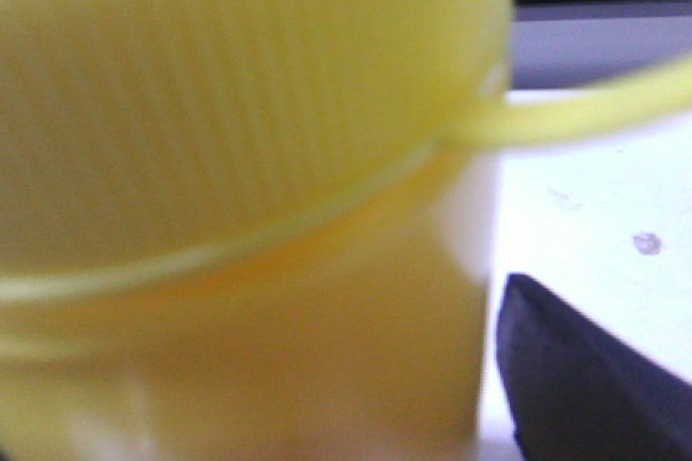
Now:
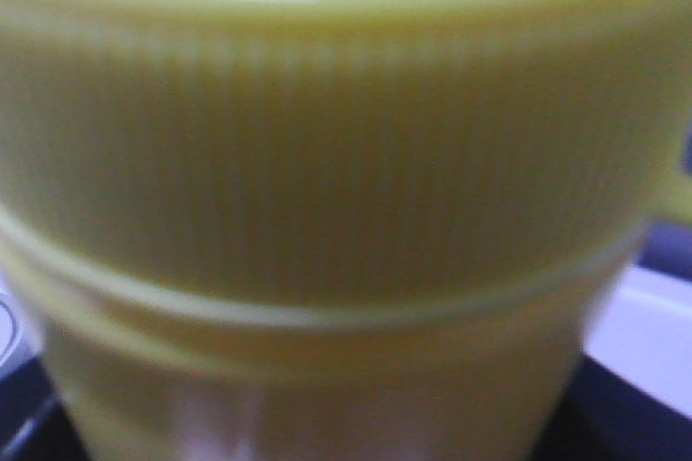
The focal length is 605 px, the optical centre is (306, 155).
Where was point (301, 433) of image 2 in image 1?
on the gripper
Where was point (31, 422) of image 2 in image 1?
on the gripper
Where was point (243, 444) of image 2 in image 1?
on the gripper
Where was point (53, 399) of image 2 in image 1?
on the gripper
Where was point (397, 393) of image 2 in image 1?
on the gripper
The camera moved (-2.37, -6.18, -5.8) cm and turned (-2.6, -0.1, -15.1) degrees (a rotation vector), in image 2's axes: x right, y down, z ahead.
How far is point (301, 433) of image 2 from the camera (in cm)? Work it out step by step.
Match in image 1: it moves with the camera, so can't triangulate
Depth ≈ 6.7 cm
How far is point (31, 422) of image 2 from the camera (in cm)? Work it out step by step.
Match in image 1: it moves with the camera, so can't triangulate
Depth ≈ 4.7 cm
